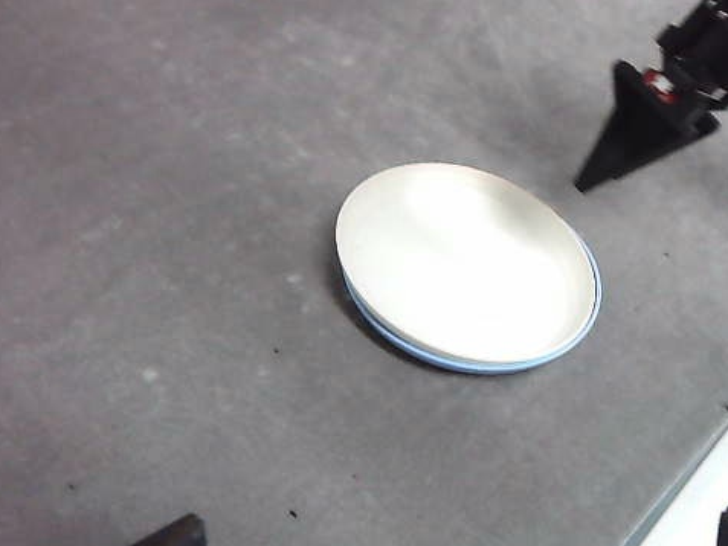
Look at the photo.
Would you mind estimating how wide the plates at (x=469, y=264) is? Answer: 0.205m
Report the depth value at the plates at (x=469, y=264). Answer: 0.552m
